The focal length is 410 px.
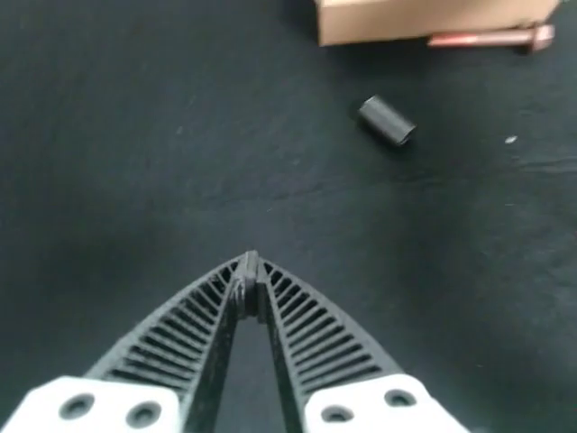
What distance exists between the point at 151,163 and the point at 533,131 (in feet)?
0.825

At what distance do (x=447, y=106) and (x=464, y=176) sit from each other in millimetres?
50

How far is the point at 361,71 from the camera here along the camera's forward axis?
285mm

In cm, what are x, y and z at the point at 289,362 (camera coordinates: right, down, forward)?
(0.0, 3.1, 8.8)

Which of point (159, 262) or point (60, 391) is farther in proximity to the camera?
point (159, 262)

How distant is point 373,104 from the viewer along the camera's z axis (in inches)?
10.21

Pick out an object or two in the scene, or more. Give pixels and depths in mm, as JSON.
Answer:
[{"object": "copper bolt", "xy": [491, 38], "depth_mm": 272}, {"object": "loose black sleeve", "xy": [388, 123], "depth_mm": 255}]

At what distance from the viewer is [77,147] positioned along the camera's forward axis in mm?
290

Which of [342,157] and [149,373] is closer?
[149,373]

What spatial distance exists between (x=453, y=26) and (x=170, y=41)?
20.3cm

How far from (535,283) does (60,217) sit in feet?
0.983

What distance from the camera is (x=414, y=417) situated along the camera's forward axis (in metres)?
0.071

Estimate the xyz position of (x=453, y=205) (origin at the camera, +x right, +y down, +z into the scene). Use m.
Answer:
(0.101, -0.007, 0.251)

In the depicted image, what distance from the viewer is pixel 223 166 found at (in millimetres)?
274

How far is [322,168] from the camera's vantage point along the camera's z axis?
26.7 centimetres

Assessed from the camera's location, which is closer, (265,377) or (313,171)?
(265,377)

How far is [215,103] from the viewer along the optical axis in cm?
28.9

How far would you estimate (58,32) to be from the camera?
0.323 metres
